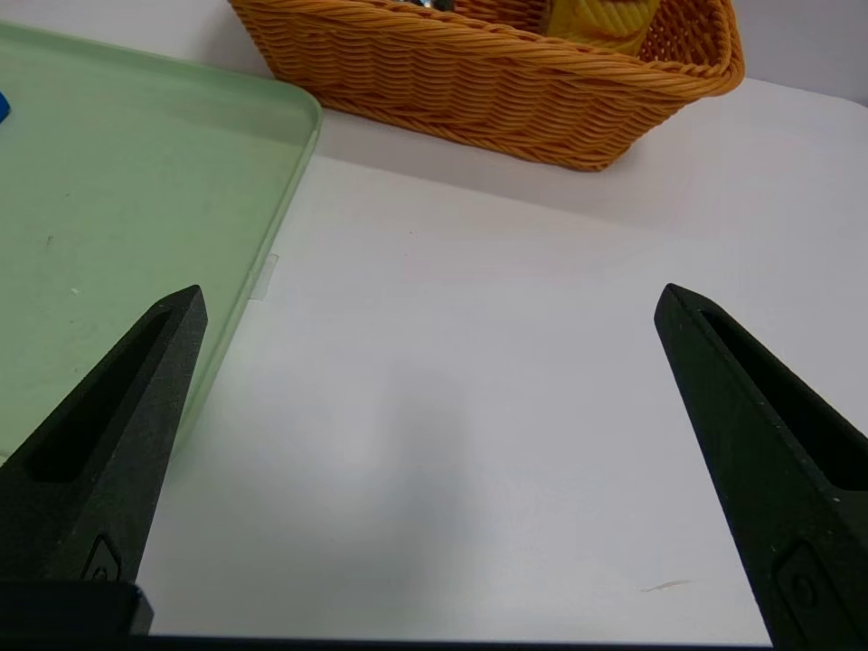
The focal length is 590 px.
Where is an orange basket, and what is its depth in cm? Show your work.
Position in the image: (456, 75)
Edge pixels: (298, 84), (737, 84)
Size in the image = 737 − 298 = 439 px
Real size ≈ 24.2 cm
Depth = focal length × real size / size in the image = 590 × 24.2 / 439 = 32.5 cm
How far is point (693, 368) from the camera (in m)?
0.100
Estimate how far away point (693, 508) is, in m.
0.248
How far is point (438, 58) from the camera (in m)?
0.310
